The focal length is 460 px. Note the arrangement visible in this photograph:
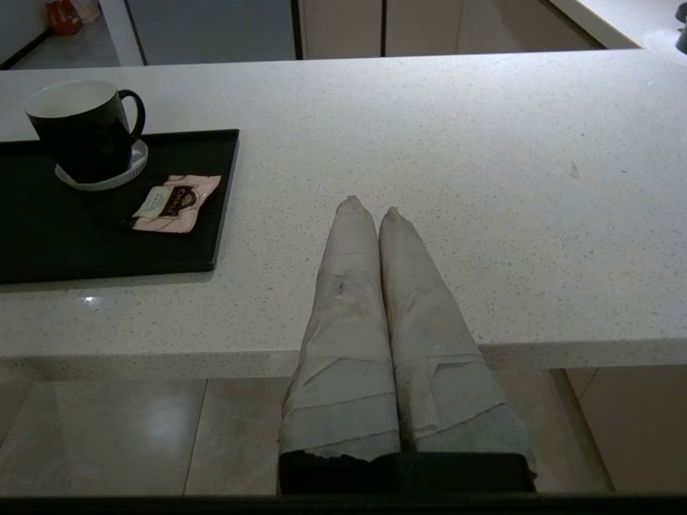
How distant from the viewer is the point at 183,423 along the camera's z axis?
1216 mm

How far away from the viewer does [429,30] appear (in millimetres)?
1833

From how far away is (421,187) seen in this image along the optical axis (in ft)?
1.666

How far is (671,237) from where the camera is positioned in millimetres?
445

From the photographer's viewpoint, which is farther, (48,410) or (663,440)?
(48,410)

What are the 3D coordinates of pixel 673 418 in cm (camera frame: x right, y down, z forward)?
(59.0, 28.8, 82.2)

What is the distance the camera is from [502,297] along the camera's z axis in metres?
0.396

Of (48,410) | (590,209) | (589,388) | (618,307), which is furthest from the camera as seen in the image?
(48,410)

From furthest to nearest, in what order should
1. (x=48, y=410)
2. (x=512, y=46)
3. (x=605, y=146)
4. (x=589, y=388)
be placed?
1. (x=512, y=46)
2. (x=48, y=410)
3. (x=589, y=388)
4. (x=605, y=146)

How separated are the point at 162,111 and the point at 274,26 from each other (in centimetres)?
121.7

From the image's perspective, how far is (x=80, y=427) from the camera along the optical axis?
1.212 meters

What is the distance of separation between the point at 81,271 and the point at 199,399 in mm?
943

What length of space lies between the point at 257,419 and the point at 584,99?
103.7 centimetres

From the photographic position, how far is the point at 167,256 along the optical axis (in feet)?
1.428

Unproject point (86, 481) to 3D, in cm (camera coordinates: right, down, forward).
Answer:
(-63.5, 55.3, 112.0)

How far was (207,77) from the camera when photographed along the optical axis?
28.32 inches

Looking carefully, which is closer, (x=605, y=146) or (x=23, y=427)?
(x=605, y=146)

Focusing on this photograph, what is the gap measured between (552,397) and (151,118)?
1139 mm

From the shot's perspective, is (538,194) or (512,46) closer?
(538,194)

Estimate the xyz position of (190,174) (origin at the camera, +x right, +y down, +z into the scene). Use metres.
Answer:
(-0.174, -0.094, 0.524)

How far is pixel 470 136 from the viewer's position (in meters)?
0.579

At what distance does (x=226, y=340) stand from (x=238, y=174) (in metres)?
0.236

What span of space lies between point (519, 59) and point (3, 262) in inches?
29.81
